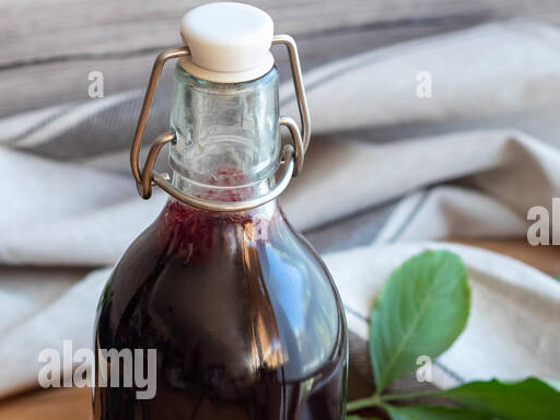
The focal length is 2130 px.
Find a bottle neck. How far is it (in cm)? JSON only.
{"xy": [224, 136], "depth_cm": 58.6}
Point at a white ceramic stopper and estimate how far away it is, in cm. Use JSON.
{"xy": [226, 43], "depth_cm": 56.1}
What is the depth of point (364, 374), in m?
0.820
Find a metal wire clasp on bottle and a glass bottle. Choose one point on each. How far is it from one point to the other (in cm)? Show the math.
Metal wire clasp on bottle: at (166, 139), depth ≈ 58.9 cm
Glass bottle: at (219, 413), depth ≈ 60.7 cm
Difference in the image plane ≈ 7.8 cm
Depth difference = 60.7 - 58.9 = 1.8 cm
Distance = √(difference in the image plane² + depth difference²) = √(7.8² + 1.8²) = 8.0 cm
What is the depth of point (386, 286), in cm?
81.6
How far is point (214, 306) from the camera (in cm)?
60.0
